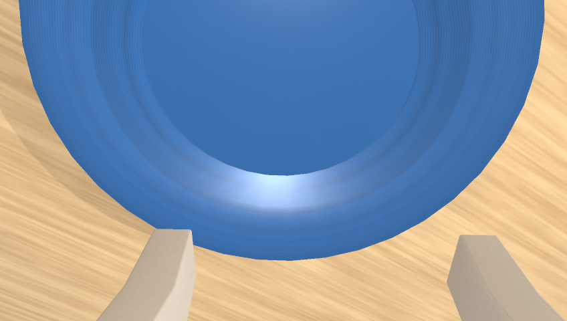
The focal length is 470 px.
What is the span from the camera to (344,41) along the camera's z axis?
0.233 meters

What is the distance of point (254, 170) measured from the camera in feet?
0.898

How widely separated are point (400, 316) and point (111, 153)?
0.232 meters

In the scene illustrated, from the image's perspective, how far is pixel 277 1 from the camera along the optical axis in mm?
223

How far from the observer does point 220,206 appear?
0.912 feet

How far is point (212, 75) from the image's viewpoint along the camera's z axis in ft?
0.798

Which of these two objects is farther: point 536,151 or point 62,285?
point 62,285

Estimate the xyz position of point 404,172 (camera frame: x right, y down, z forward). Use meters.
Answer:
(0.067, 0.007, 0.264)

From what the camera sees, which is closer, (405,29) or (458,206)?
(405,29)

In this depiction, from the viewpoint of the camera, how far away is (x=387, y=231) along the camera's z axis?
276mm

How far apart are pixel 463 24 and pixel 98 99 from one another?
0.183 m

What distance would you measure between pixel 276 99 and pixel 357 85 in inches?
1.69

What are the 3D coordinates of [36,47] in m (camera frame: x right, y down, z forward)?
(-0.115, -0.053, 0.220)

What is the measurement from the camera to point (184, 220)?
27.7cm

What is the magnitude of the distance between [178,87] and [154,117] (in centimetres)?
2.2

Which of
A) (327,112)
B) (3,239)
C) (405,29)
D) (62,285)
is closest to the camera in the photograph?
(405,29)

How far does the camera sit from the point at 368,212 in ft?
0.902
